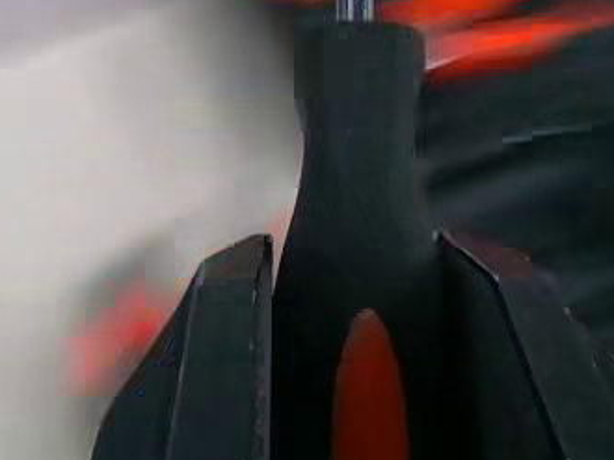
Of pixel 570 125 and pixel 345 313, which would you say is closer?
pixel 345 313

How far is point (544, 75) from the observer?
0.25 metres

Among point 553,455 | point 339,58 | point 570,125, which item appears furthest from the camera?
point 570,125

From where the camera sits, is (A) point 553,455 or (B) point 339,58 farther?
(B) point 339,58

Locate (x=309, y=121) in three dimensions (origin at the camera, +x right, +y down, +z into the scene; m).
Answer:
(0.000, -0.013, 0.091)

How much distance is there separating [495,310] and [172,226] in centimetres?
15.6

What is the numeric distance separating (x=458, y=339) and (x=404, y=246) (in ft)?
0.04

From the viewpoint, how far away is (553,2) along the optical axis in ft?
0.89

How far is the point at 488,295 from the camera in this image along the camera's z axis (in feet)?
0.25

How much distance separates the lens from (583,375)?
64 millimetres

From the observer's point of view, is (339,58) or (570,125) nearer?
(339,58)

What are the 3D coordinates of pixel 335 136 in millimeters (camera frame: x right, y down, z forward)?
(3, -11, 87)

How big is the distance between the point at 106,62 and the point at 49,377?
11.2cm

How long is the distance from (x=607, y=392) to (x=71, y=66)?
0.22 metres

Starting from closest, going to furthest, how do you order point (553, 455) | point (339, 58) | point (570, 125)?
point (553, 455) → point (339, 58) → point (570, 125)

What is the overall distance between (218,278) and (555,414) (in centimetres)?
3.8

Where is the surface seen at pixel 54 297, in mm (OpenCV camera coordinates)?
(-69, 18, 199)

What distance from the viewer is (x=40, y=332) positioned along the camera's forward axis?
193 millimetres

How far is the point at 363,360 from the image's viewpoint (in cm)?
7.6

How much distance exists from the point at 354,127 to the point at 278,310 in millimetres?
23

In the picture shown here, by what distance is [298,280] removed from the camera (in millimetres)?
82

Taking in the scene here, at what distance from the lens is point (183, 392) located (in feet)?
0.21

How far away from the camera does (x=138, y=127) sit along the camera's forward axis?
234 millimetres
